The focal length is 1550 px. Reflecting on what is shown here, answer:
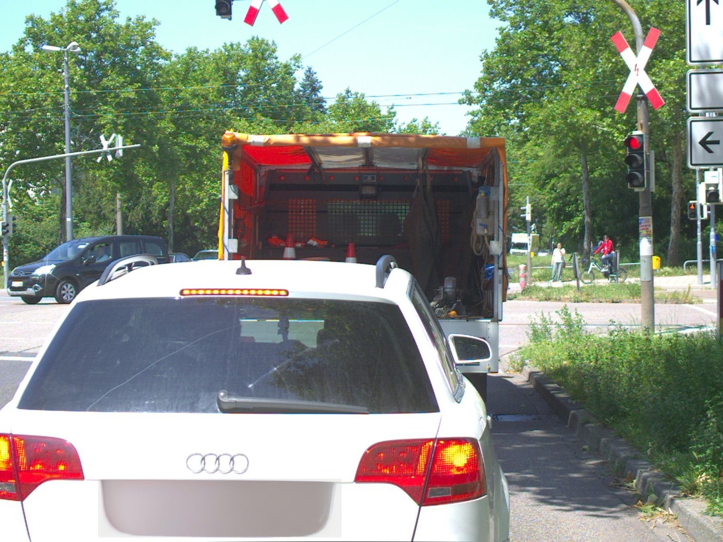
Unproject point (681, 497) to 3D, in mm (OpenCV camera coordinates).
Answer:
(1802, 1266, 8770)

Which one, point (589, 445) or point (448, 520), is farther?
point (589, 445)

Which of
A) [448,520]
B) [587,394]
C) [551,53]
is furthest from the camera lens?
[551,53]

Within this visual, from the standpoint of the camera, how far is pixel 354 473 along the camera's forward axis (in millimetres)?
4305

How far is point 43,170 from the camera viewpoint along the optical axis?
2912 inches

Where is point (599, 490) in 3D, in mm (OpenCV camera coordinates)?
(1478, 1354, 9649)

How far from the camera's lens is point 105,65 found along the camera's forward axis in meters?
77.9

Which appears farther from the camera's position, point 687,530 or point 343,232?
point 343,232

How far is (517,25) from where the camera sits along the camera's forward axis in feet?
231

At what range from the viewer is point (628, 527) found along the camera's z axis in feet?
27.9

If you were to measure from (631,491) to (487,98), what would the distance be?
202ft

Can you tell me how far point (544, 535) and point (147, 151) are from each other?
72274 mm

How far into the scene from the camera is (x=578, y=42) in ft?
204

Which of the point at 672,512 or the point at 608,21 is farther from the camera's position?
the point at 608,21

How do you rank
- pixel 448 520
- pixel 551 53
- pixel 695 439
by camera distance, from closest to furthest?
pixel 448 520 → pixel 695 439 → pixel 551 53

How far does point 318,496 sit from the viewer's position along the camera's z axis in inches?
169

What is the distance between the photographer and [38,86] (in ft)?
240

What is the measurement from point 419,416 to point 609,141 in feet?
237

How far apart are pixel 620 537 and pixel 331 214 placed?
7392mm

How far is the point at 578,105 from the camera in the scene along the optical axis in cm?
6103

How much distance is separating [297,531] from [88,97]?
71.6m

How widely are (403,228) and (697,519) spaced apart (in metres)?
7.25

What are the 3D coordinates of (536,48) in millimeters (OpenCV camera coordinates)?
(7651, -9710, 68048)
